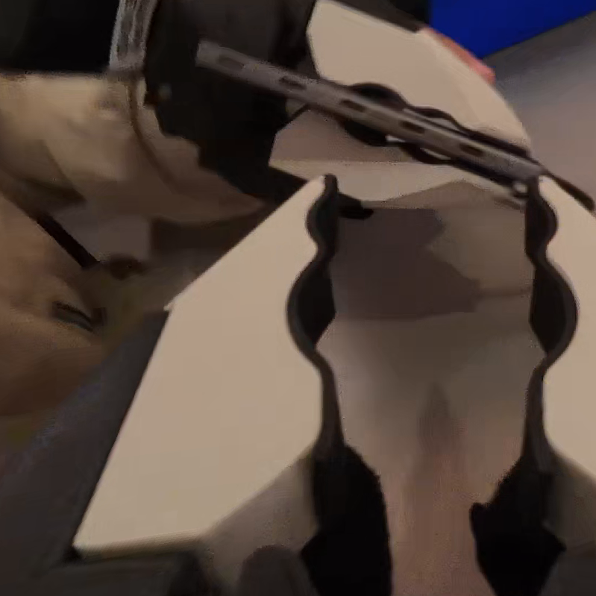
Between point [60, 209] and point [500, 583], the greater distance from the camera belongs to point [60, 209].
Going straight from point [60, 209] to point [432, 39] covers 0.316 m.
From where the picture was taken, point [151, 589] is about 0.066 m away.
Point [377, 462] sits 0.256 m from the camera.
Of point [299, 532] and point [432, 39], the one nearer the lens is point [299, 532].
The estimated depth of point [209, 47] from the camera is 0.206 m.
